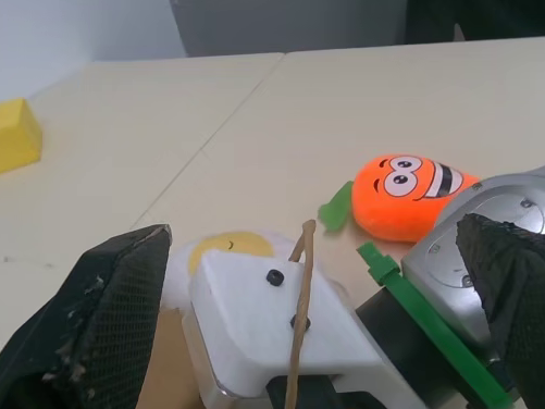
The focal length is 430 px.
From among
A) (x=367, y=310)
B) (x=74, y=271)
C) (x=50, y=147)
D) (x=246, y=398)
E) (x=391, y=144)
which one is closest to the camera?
(x=74, y=271)

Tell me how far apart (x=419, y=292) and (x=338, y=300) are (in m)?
0.029

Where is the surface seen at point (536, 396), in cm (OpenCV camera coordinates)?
(4.7, 3.5, 7.4)

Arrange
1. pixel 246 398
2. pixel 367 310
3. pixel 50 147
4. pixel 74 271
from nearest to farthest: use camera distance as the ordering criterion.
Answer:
pixel 74 271
pixel 246 398
pixel 367 310
pixel 50 147

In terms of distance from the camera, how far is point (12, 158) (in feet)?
1.602

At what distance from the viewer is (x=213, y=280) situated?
0.389ft

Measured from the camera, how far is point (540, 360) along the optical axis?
73 millimetres

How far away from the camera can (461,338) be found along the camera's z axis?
127mm

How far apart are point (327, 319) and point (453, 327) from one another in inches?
1.60

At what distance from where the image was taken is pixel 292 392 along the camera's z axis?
0.320ft

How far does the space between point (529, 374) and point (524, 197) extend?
0.082 meters

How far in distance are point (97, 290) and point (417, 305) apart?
0.101m

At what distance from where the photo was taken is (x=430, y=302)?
0.439ft

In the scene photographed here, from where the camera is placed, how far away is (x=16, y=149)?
486 millimetres

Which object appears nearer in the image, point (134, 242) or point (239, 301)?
point (134, 242)

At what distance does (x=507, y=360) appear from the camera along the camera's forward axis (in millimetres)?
84

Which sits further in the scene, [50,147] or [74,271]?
[50,147]

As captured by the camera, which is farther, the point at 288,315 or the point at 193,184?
the point at 193,184

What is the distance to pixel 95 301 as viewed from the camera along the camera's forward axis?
6.6 cm

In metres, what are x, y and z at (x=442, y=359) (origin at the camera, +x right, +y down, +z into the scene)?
(0.053, 0.049, 0.131)

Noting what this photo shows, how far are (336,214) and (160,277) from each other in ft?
0.740

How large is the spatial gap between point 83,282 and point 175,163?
37.9 cm

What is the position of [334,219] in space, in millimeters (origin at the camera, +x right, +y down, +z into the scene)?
(45, 10, 307)
